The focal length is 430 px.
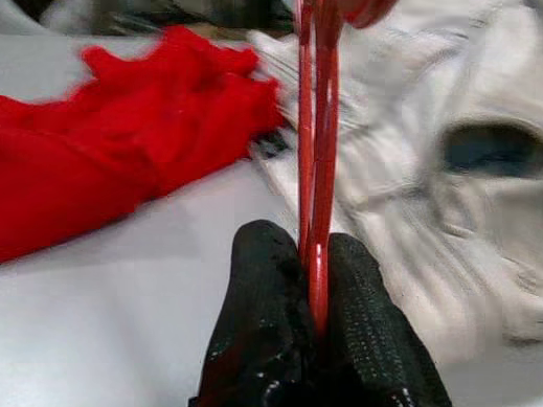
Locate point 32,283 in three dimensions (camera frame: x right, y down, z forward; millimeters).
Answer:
(-125, 42, 220)

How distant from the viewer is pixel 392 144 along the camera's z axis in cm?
30.1

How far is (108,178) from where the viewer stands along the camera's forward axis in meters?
0.242

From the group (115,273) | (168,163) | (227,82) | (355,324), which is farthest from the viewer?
(227,82)

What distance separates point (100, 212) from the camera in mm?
246

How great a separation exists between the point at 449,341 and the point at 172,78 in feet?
1.000

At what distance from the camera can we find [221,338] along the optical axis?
0.062m

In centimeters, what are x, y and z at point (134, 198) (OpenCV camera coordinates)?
(-8.5, -0.3, 26.0)

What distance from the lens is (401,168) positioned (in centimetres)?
28.4

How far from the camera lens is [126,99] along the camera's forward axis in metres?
0.354

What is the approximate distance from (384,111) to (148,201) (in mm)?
185

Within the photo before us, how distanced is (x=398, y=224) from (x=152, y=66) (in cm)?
28.5

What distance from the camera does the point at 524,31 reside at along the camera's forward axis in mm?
312

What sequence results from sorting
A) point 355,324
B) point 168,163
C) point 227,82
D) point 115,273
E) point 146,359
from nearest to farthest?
point 355,324
point 146,359
point 115,273
point 168,163
point 227,82

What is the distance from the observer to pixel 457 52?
0.323 meters

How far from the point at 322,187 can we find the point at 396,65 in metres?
0.288

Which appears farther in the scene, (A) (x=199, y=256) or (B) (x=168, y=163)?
(B) (x=168, y=163)

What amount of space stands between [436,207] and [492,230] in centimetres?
3.4

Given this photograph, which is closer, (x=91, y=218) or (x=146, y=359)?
(x=146, y=359)

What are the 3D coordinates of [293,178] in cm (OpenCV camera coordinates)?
(1.6, -1.8, 31.2)

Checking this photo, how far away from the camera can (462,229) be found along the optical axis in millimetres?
201

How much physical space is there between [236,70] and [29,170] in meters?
0.228

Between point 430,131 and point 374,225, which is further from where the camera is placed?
point 430,131
